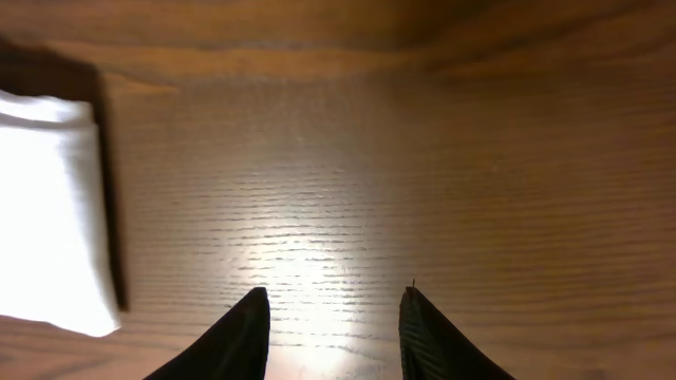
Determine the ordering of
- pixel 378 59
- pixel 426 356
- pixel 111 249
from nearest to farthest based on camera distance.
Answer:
1. pixel 426 356
2. pixel 378 59
3. pixel 111 249

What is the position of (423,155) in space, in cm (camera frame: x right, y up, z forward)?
(4.8, 1.8, 18.6)

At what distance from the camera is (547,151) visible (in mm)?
180

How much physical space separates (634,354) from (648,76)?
0.161 meters

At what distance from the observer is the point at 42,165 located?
0.646ft

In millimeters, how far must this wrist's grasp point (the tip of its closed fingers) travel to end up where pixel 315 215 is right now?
108

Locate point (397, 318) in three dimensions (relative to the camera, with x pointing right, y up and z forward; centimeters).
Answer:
(3.9, -8.1, 21.3)

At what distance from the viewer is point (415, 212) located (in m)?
0.195

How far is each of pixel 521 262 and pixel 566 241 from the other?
0.027 metres

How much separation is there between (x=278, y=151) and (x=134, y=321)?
0.517 ft

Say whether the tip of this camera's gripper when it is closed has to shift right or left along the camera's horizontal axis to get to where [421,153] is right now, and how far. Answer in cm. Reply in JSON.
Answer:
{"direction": "right", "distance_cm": 4.7}

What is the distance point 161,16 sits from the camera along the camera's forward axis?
179mm

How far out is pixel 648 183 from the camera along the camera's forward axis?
179mm

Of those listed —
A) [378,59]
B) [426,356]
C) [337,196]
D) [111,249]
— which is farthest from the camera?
[111,249]

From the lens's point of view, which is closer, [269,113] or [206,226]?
[269,113]

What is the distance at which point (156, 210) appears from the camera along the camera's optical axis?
8.21 inches

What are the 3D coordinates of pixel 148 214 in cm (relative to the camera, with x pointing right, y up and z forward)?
(-11.5, -1.6, 21.0)

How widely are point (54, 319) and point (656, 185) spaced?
36.9 centimetres

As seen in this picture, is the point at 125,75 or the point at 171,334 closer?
the point at 125,75

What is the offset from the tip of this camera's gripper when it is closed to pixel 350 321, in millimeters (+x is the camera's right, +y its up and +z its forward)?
(10, -49, 122)

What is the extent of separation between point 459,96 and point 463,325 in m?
0.137

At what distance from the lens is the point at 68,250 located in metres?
0.213

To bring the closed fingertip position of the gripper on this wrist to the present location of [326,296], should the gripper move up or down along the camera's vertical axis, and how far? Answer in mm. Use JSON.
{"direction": "down", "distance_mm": 32}

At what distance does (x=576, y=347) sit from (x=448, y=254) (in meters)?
0.101

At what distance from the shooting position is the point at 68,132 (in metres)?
0.195

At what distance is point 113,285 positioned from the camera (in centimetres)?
22.6

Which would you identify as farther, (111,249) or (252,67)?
(111,249)
